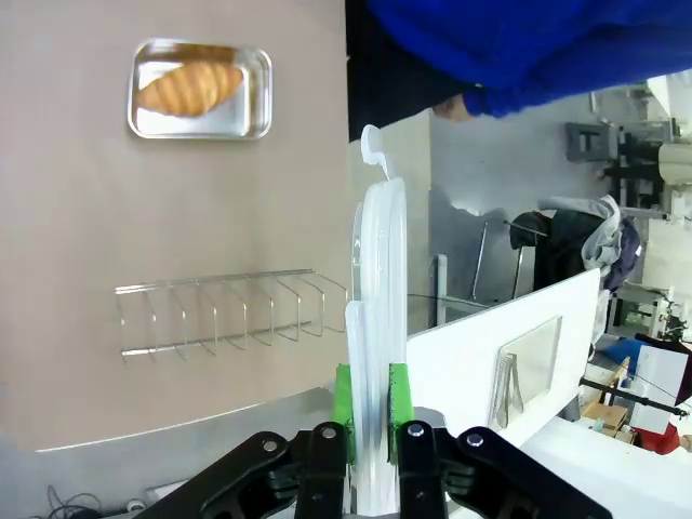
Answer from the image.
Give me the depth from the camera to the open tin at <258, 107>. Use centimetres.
Roughly 51.9 centimetres.
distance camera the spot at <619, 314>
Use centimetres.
Roughly 319.5 centimetres.
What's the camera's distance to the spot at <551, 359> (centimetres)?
Roughly 122.5 centimetres.
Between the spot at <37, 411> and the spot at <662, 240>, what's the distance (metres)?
Roughly 5.709 metres.
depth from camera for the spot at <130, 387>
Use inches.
Roughly 18.7 inches.
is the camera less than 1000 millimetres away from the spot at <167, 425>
Yes.
